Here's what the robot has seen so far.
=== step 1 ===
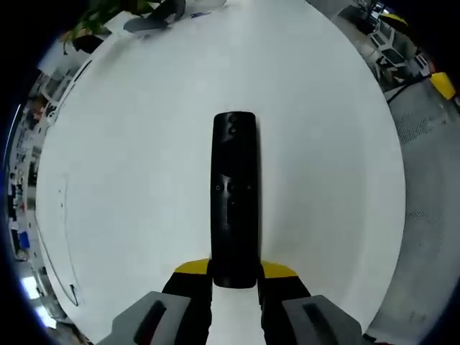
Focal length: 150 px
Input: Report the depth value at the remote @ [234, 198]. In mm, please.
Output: Roughly 111 millimetres.
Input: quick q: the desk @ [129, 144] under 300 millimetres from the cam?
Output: Yes
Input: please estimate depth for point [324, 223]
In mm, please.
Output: Depth: 127 millimetres.
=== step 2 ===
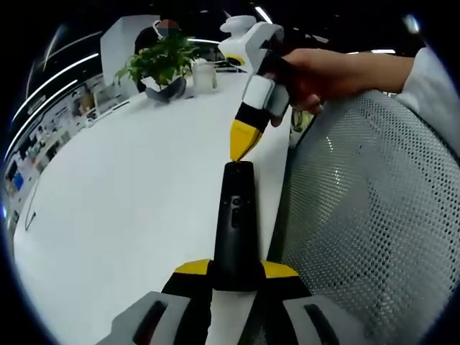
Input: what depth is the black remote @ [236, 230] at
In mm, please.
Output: Looks like 118 millimetres.
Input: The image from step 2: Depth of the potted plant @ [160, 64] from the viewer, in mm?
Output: I'd estimate 403 millimetres.
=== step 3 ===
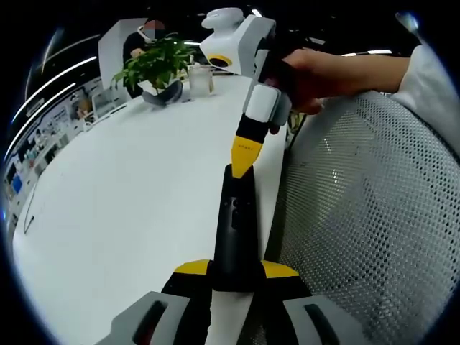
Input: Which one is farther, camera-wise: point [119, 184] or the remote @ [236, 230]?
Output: Point [119, 184].
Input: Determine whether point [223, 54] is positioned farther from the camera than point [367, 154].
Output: Yes
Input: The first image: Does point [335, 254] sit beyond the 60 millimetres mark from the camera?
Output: Yes
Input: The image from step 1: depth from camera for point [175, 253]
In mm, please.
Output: Roughly 131 millimetres from the viewpoint.
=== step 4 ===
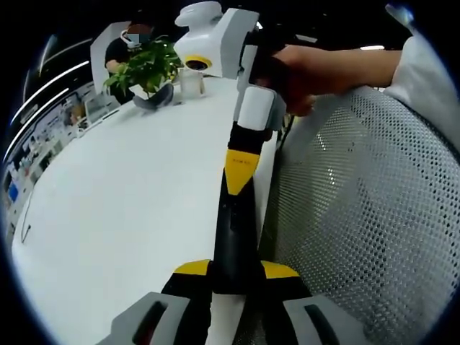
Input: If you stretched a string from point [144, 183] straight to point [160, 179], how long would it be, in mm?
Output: About 30 millimetres, straight-line.
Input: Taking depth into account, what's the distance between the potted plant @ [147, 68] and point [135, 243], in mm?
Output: I'd say 614 millimetres.
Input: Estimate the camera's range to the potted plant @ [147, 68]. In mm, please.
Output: Roughly 431 millimetres from the viewpoint.
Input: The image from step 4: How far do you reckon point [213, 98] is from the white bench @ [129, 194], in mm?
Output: Around 485 millimetres.
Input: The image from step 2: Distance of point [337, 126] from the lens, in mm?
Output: It's 148 millimetres away.
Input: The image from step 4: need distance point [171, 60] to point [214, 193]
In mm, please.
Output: About 615 millimetres apart.
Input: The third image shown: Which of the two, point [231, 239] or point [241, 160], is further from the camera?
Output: Point [241, 160] is deeper.
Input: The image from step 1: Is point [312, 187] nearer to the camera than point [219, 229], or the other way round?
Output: Point [219, 229] is closest.
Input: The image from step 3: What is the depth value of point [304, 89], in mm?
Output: 123 millimetres or so.
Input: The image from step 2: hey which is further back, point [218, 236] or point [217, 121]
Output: Point [217, 121] is further away.
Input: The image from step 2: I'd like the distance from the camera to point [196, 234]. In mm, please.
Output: Somewhere near 147 millimetres.
